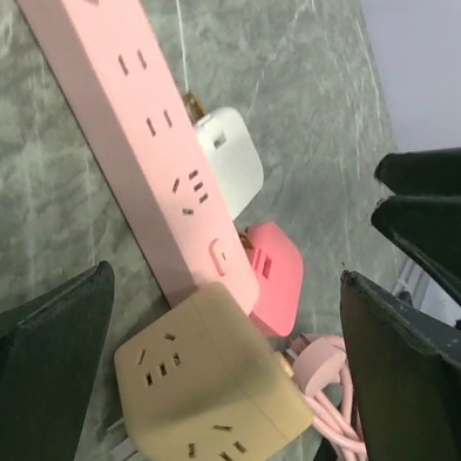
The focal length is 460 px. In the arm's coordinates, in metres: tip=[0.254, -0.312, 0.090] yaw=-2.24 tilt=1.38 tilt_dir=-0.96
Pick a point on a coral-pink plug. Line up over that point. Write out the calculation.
Coral-pink plug: at (317, 356)
Where the gripper would land: (77, 299)
Error right in the picture ≈ 0.149 m
Error up in the picture ≈ -0.016 m
Picture right, in the arm's axes = (cos(yaw), sin(yaw)) = (cos(-2.24), sin(-2.24)) = (-0.620, -0.784)
Picture up, in the arm's axes = (-sin(yaw), cos(yaw)) = (0.784, -0.620)
Move = error right × picture right + error up × picture up = 0.149 × (-0.620, -0.784) + (-0.016) × (0.784, -0.620) = (-0.105, -0.107) m
New position = tip + move = (0.254, -0.312) + (-0.105, -0.107) = (0.149, -0.419) m
Distance to move = √((-0.105)² + (-0.107)²) = 0.150 m
Lined up to begin with (within 0.02 m)? 0.150 ≥ 0.02, so no
